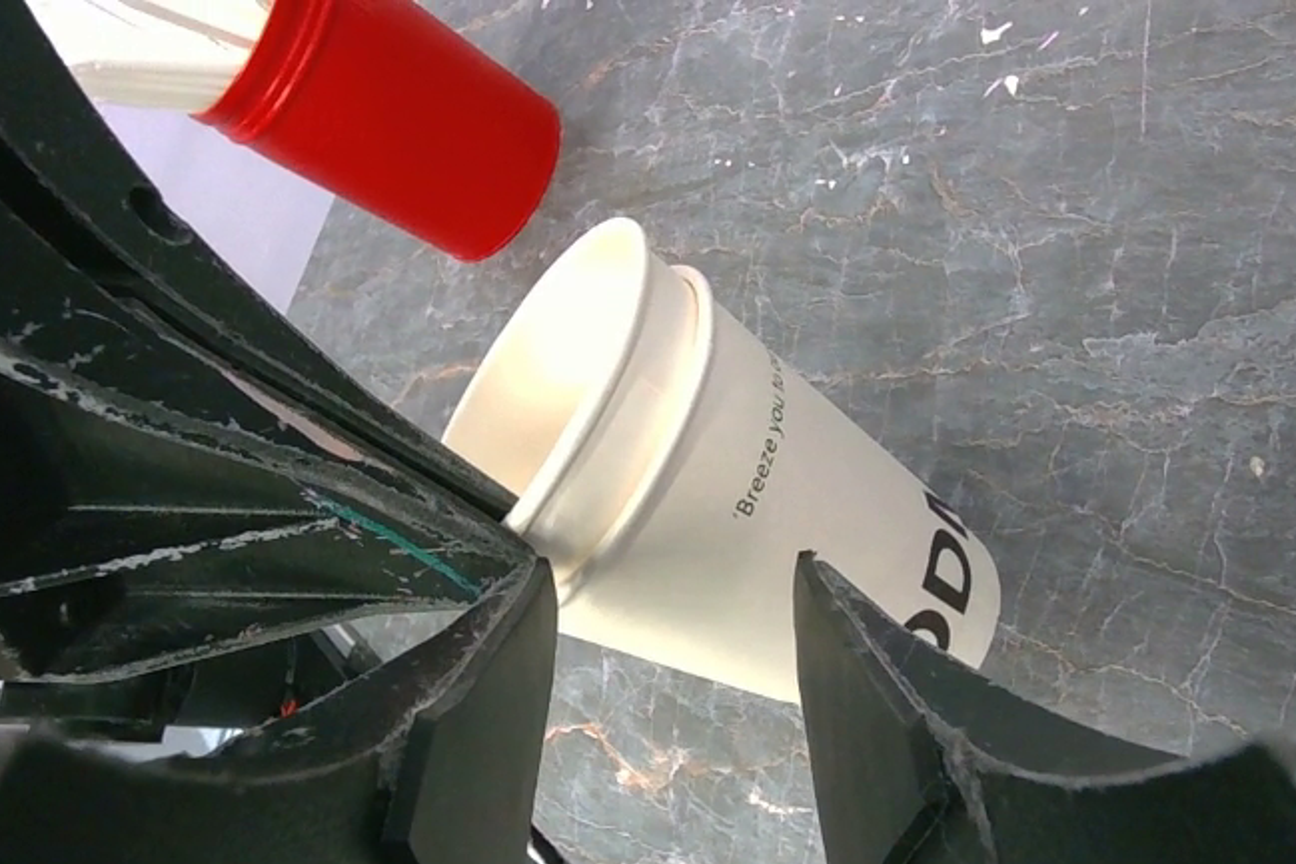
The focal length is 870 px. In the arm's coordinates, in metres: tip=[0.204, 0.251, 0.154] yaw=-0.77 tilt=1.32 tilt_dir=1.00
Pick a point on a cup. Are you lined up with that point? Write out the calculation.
Cup: pixel (683, 463)
Going straight down, the gripper lands at: (988, 672)
Error right in the picture ~ 0.003 m
Error up in the picture ~ 0.021 m
Picture right, in the arm's axes = (cos(yaw), sin(yaw)) = (cos(-0.77), sin(-0.77)) = (0.718, -0.696)
Picture up, in the arm's axes = (-sin(yaw), cos(yaw)) = (0.696, 0.718)
Move = error right * picture right + error up * picture up = 0.003 * (0.718, -0.696) + 0.021 * (0.696, 0.718) = (0.017, 0.013) m
New position = tip + move = (0.204, 0.251) + (0.017, 0.013) = (0.221, 0.264) m
Length of the move = sqrt(0.017**2 + 0.013**2) = 0.021 m
Lined up (within 0.02 m)? 0.021 >= 0.02, so no
